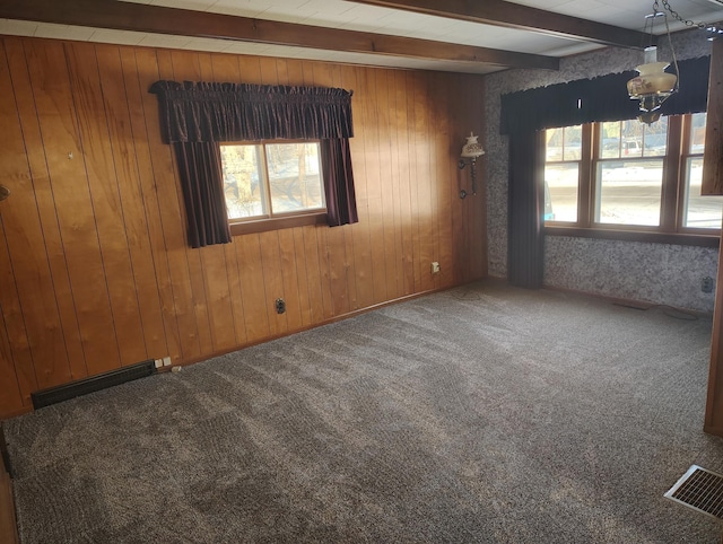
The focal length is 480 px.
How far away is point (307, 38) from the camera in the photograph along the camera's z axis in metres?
3.24

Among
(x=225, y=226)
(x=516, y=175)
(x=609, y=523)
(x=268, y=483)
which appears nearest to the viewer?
(x=609, y=523)

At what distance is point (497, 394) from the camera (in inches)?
120

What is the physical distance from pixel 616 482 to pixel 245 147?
3.44 metres

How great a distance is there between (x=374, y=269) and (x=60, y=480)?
3.17 m

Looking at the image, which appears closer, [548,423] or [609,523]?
[609,523]

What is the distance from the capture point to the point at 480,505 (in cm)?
209

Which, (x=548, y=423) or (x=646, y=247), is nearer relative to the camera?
(x=548, y=423)

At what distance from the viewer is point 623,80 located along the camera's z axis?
420 centimetres

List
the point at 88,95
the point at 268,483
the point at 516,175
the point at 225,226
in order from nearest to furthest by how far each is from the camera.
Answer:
the point at 268,483 → the point at 88,95 → the point at 225,226 → the point at 516,175

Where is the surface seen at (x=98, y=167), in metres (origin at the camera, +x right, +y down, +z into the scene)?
(-1.84, -0.73, 3.33)

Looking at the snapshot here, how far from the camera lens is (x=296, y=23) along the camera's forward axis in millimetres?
3186

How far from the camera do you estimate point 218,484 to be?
2.36m

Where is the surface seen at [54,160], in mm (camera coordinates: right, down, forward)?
(-2044, -742, 3166)

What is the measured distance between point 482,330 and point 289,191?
83.5 inches

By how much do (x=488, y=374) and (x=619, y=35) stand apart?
2797mm

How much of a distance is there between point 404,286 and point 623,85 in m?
2.76

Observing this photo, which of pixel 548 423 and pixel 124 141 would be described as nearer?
pixel 548 423

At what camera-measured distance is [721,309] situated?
7.81 ft

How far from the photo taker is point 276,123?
3943mm

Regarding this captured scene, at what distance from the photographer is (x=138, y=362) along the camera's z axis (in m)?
3.64

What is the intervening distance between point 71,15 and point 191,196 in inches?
54.5

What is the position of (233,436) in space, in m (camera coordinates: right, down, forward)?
(-0.75, 0.96, 2.78)
